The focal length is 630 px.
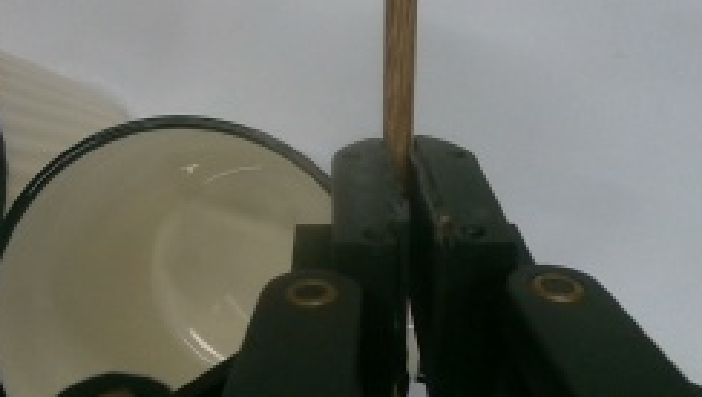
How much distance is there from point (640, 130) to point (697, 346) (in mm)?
77

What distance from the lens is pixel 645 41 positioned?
0.726 ft

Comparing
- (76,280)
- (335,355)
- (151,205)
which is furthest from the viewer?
(151,205)

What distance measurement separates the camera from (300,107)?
0.229 m

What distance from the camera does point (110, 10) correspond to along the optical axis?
0.233 m

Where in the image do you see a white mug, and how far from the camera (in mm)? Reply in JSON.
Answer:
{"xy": [151, 263], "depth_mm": 221}

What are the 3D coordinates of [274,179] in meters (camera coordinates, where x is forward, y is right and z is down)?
(0.220, -0.027, -0.007)

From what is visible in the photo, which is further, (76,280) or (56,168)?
(76,280)

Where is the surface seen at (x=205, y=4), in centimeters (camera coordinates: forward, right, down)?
(23.0, -5.5, -7.4)

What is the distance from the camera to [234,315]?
0.224 metres

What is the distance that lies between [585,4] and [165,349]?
192 mm

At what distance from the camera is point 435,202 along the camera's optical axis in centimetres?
8.8

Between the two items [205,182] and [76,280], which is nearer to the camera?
[76,280]

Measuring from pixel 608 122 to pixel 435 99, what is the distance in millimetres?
62

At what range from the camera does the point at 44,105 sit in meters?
0.164

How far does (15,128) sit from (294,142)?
0.336 ft

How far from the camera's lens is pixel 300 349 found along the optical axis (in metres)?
0.064

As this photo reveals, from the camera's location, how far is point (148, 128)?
0.439ft
